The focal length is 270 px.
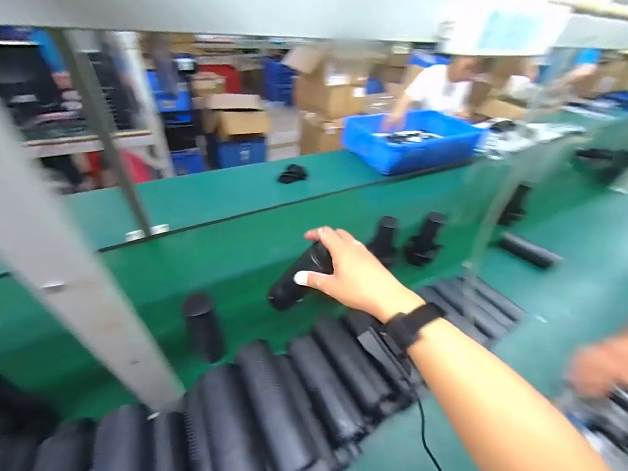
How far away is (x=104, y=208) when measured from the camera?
2.928 ft

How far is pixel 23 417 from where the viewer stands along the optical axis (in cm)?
42.1

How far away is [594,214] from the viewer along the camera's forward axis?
1394 millimetres

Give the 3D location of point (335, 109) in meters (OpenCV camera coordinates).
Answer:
(0.195, -1.161, 2.472)

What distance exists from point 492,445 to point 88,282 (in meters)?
0.397

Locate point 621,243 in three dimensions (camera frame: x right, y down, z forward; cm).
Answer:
(142.1, 3.6, 125.0)

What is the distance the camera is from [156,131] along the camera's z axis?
1.456 m

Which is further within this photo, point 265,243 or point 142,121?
point 142,121

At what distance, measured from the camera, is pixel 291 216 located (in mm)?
982

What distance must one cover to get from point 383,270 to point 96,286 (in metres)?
0.312

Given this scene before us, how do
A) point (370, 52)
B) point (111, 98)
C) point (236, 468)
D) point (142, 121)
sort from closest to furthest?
point (236, 468) < point (111, 98) < point (142, 121) < point (370, 52)

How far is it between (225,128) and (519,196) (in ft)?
7.106

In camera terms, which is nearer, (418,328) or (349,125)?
(418,328)

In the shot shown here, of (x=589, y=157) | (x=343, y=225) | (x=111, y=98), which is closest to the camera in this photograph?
(x=343, y=225)

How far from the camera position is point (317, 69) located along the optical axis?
2.366 meters

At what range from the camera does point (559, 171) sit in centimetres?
157.2

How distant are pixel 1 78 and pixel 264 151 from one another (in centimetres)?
183.6

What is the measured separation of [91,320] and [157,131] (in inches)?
59.27

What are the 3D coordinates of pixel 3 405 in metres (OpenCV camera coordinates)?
(-0.449, 0.245, 0.389)

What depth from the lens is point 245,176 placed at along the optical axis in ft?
3.487

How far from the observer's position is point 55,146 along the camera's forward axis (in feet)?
3.776

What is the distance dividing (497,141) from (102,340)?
2.184 m

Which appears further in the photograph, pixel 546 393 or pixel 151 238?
pixel 151 238
